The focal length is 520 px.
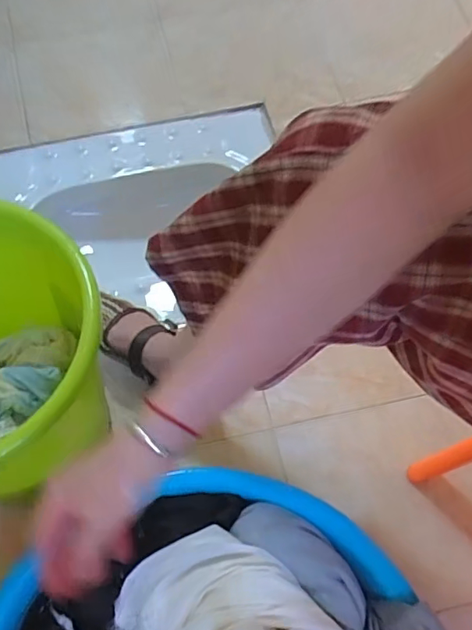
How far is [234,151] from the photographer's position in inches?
42.87

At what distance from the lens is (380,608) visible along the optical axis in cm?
50.5

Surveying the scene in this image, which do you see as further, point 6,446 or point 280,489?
point 280,489

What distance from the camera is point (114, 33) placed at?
1.167 m

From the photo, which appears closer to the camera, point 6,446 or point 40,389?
point 6,446

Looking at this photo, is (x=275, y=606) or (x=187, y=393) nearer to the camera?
(x=187, y=393)

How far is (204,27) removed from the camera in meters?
1.214

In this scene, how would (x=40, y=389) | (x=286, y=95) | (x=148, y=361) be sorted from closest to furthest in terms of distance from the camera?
(x=40, y=389) < (x=148, y=361) < (x=286, y=95)

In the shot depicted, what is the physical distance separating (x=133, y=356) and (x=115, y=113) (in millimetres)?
598

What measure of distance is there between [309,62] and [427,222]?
3.083 feet

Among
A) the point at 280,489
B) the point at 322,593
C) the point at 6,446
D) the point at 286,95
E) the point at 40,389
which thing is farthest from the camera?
the point at 286,95

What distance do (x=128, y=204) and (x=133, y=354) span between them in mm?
407

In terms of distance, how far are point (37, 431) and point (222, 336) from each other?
233mm

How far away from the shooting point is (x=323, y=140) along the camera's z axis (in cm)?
39.1

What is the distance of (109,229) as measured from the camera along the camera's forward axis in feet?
3.466

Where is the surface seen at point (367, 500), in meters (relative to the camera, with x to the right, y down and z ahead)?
(0.188, 0.272, 0.727)

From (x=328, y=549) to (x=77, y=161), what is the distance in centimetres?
81.6

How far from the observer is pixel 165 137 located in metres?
1.047

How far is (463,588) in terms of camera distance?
2.213 feet

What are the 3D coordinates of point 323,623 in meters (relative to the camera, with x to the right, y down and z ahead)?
(0.086, 0.303, 0.469)

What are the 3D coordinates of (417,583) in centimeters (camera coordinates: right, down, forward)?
(25.0, 37.2, 67.5)

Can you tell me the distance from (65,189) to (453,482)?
81.9 cm

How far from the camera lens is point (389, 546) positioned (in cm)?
69.9
